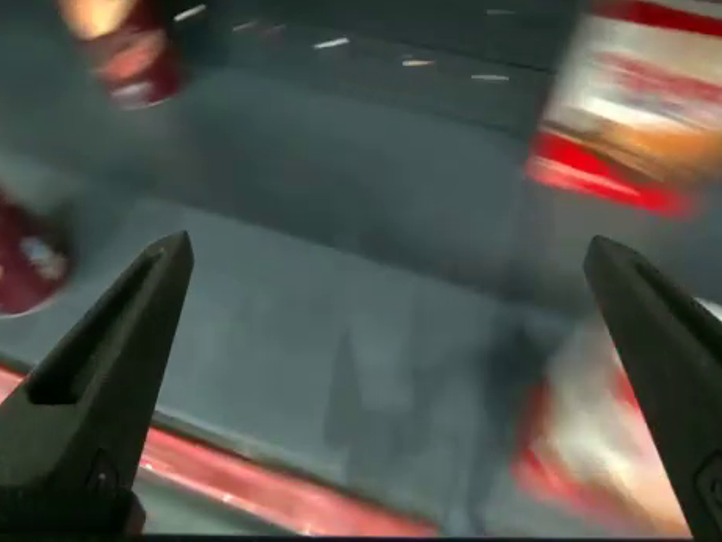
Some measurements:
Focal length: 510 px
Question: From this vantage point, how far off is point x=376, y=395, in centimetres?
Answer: 30.3 cm

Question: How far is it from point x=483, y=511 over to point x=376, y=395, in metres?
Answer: 0.084 m

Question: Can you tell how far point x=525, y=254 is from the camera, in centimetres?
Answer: 34.9 cm

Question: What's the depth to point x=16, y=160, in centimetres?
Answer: 38.7 cm

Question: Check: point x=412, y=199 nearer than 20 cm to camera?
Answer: Nope

